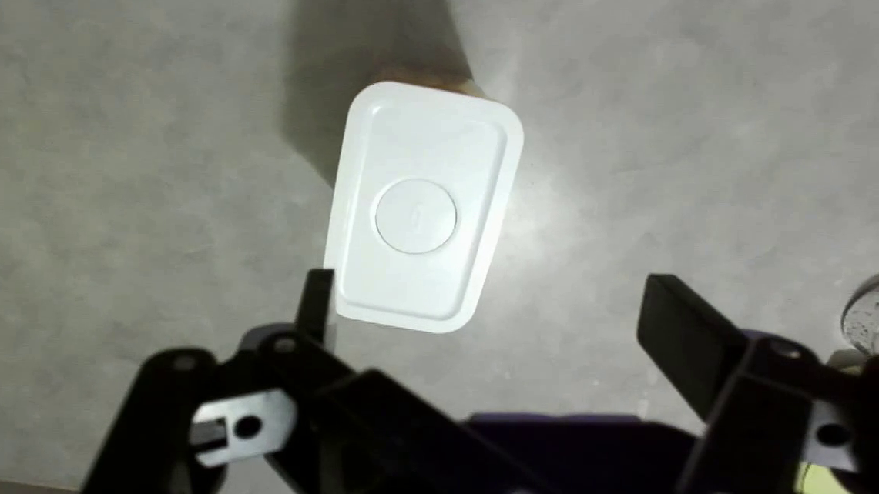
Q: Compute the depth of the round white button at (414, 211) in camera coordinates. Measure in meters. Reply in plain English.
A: Measured from the camera, the round white button at (414, 211) is 0.355 meters away.
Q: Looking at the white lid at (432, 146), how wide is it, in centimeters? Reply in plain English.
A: To grasp the white lid at (432, 146), the gripper must open about 10.6 centimeters.
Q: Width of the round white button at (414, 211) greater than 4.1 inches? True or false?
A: False.
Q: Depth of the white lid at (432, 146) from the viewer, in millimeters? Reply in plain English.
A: From where the picture was taken, the white lid at (432, 146) is about 336 millimeters away.
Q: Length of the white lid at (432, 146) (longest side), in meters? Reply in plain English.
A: Taking its longest dimension, the white lid at (432, 146) measures about 0.157 meters.
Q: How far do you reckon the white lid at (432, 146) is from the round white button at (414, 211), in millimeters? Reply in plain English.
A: The distance separating the white lid at (432, 146) and the round white button at (414, 211) is roughly 44 millimeters.
